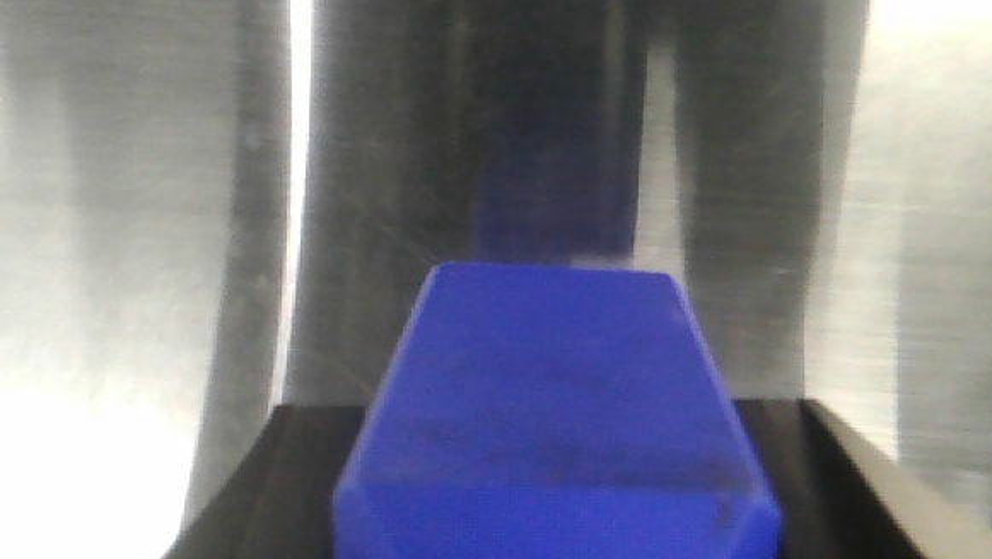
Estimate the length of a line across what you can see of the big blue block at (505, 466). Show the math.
True span ≈ 3.7 cm
Opposite edges: (345, 466), (758, 466)
Span in pixels = 758 − 345 = 413 px
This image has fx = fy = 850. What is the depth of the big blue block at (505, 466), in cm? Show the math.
Distance = focal length × true span / span in pixels = 850 × 3.7 / 413 = 7.6 cm
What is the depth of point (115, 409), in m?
0.20
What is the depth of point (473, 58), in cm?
18.3
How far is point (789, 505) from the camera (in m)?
0.09
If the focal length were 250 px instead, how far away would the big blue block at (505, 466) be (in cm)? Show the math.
Distance = focal length × true span / span in pixels = 250 × 3.7 / 413 = 2.2 cm
